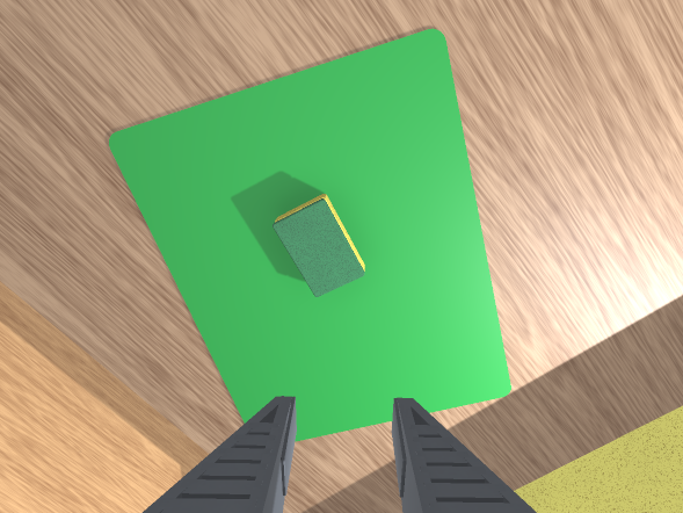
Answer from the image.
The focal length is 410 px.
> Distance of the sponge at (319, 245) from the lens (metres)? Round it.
About 0.40 m.
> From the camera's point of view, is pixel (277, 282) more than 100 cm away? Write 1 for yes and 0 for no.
0
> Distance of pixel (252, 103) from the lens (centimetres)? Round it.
I'd say 38 cm.
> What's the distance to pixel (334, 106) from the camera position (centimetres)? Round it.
Roughly 38 cm.
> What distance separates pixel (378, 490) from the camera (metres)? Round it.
Approximately 0.57 m.
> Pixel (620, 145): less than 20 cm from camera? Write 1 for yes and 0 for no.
0
